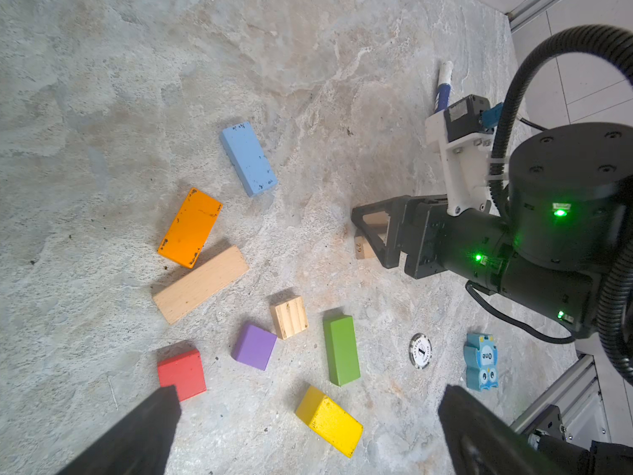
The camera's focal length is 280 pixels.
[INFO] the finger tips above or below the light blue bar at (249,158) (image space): below
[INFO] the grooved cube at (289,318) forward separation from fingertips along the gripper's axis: 14.6cm
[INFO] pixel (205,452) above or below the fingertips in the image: below
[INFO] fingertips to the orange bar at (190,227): 18.0cm
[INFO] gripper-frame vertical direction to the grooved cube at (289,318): down
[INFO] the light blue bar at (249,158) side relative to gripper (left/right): left
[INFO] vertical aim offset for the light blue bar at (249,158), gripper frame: up 3.2cm
